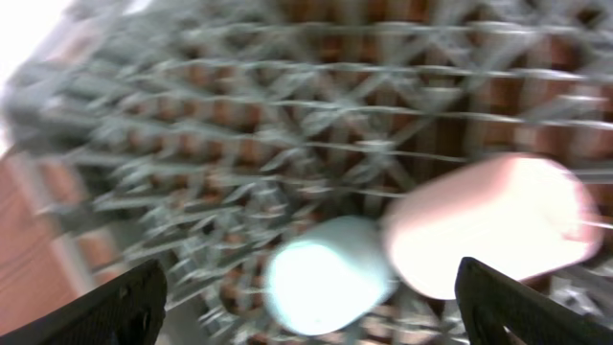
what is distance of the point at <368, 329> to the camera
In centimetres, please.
29.1 cm
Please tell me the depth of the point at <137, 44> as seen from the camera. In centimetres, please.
34.5 cm
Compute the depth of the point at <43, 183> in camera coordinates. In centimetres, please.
29.4 cm
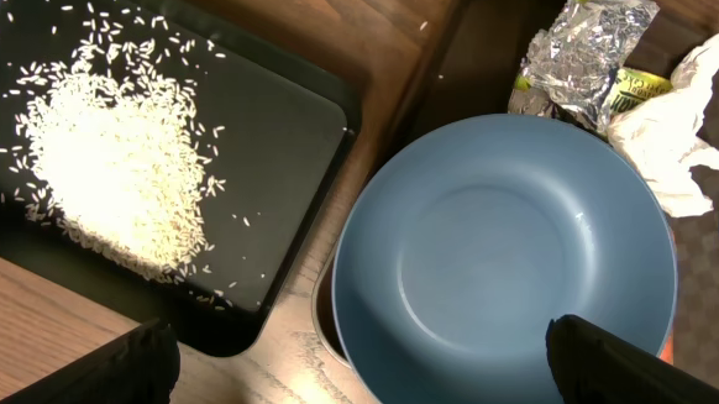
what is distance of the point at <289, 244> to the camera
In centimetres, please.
27.9 cm
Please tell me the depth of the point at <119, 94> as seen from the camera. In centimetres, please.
27.0 cm
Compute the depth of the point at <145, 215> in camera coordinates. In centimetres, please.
27.6 cm
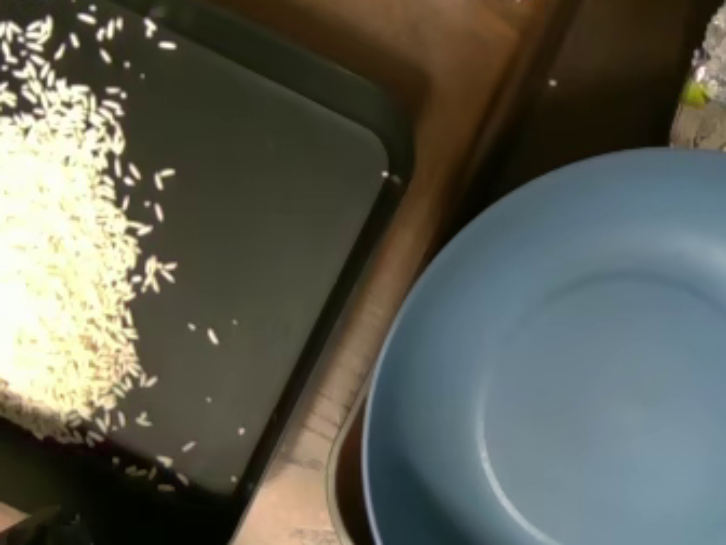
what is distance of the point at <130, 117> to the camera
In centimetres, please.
28.0 cm
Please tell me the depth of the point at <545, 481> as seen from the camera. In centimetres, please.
27.4 cm
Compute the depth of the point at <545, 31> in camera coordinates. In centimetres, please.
27.0 cm
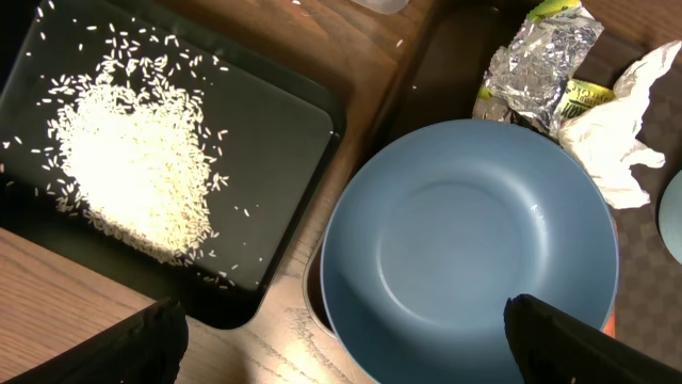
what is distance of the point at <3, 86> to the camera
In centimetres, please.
26.8 cm
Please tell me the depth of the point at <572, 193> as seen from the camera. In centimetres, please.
24.0 cm
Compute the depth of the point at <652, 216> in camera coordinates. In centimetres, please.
27.9 cm
